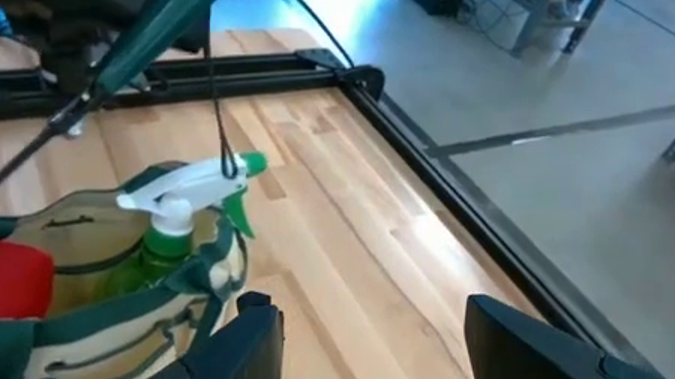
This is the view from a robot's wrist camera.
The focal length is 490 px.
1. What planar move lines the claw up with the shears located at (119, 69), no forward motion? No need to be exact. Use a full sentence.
Aiming the tool tip at the shears located at (119, 69) without moving forward requires 11 centimetres left and 5 centimetres up.
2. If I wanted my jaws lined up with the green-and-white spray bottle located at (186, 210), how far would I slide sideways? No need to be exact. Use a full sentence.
The lateral move that lines the hand up with the green-and-white spray bottle located at (186, 210) is 11 centimetres left.
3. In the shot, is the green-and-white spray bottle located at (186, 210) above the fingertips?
Yes.
